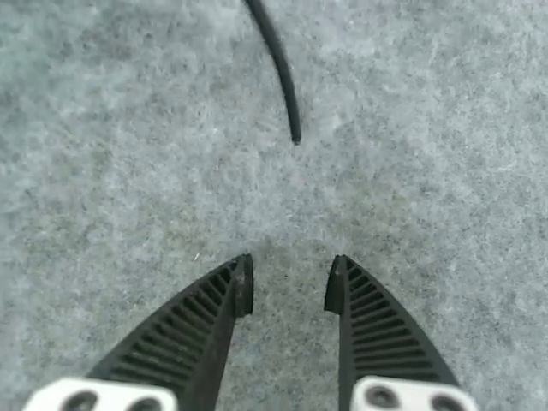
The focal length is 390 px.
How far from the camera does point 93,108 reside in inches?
5.45

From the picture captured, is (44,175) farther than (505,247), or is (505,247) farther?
(505,247)

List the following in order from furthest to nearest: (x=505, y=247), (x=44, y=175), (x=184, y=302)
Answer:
(x=505, y=247) → (x=44, y=175) → (x=184, y=302)

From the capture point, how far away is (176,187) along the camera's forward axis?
0.14m

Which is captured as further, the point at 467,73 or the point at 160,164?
the point at 467,73

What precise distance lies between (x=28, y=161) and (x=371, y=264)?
0.13 meters

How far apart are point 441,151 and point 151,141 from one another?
122mm

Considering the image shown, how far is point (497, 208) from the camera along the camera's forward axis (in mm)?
175

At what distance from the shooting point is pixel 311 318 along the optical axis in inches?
5.74

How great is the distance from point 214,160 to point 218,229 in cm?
2.6

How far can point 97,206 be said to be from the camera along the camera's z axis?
5.27 inches

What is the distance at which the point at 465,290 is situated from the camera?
0.539ft

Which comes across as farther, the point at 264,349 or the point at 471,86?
the point at 471,86

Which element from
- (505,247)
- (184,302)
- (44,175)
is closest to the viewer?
(184,302)

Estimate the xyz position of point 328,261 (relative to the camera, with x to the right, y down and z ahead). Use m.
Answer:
(0.018, 0.022, 0.151)

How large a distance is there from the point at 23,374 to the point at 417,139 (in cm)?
17.0

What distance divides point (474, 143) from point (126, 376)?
0.17 meters

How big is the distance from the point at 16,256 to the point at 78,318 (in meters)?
0.03

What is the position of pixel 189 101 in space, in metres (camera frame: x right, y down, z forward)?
(-0.035, -0.040, 0.147)

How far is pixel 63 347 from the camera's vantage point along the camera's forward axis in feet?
0.41

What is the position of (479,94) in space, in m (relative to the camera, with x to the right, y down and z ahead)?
(0.092, -0.052, 0.181)

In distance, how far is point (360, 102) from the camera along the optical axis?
165 mm

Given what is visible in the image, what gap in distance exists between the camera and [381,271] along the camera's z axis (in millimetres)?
156
